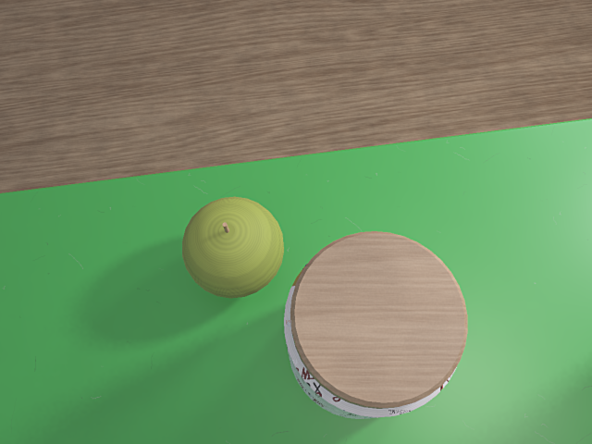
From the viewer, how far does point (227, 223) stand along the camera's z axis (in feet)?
0.969

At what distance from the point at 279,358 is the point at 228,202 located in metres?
0.105

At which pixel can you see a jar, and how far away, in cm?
(375, 326), 22.5 cm

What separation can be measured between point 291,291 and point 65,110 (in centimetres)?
143.9

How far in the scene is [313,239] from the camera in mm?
353

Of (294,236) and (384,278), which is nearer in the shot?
(384,278)

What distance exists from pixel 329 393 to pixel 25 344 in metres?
0.215

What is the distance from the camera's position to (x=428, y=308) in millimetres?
228

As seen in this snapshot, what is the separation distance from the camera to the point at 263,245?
11.69 inches

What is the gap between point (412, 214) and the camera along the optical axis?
1.180 feet

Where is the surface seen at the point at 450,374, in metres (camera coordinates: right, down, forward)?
(0.066, 0.065, 0.218)

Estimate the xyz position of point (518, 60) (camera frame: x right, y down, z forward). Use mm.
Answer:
(667, -484, 1521)

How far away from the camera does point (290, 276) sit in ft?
1.128

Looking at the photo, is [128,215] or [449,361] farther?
[128,215]

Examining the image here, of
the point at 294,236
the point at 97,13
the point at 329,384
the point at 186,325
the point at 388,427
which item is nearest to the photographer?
the point at 329,384

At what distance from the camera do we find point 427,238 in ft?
1.157

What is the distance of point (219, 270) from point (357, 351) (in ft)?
0.342

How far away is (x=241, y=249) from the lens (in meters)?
0.291
